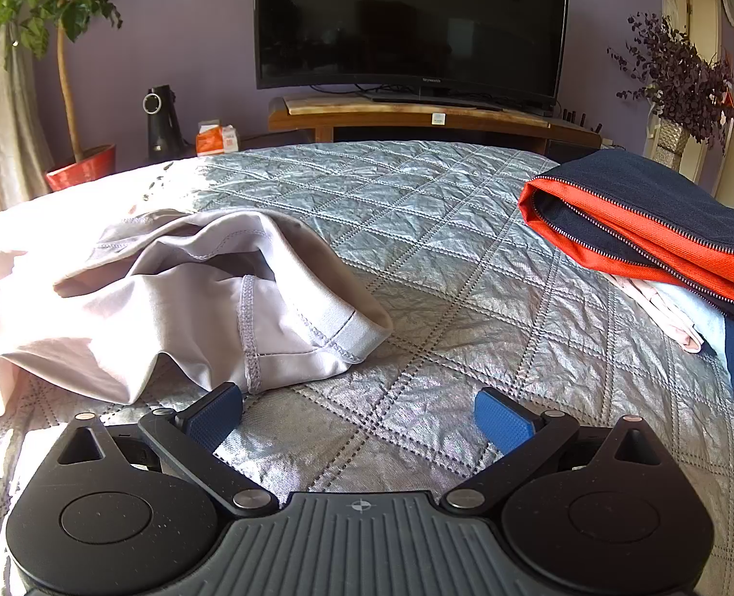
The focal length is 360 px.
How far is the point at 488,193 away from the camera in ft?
1.180

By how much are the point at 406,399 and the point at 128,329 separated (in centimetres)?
13.4

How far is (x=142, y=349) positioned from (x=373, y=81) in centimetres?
105.9

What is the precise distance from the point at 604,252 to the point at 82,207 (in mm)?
543

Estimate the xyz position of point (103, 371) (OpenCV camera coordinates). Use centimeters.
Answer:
(-12.7, 3.4, 13.8)

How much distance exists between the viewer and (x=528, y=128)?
97.7cm

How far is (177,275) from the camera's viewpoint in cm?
16.2

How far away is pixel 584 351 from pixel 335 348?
0.140 m

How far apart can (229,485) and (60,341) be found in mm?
152

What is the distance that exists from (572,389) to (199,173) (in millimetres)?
435

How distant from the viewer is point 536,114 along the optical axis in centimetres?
111.2

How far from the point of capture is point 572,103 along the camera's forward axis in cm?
130.0

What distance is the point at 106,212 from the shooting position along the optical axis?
12.63 inches

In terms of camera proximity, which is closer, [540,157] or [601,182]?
[601,182]

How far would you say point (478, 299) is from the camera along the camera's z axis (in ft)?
0.696

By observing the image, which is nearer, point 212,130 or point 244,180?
point 244,180

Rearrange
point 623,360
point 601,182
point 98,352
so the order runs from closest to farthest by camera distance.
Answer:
point 98,352
point 623,360
point 601,182

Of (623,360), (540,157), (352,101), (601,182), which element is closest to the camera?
(623,360)

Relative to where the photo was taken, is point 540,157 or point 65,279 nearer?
point 65,279

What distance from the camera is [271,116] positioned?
82.8cm

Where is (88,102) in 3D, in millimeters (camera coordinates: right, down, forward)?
(-978, -708, 851)

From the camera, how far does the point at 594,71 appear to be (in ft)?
3.967

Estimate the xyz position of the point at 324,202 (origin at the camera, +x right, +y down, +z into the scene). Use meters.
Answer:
(-0.039, -0.087, 0.322)
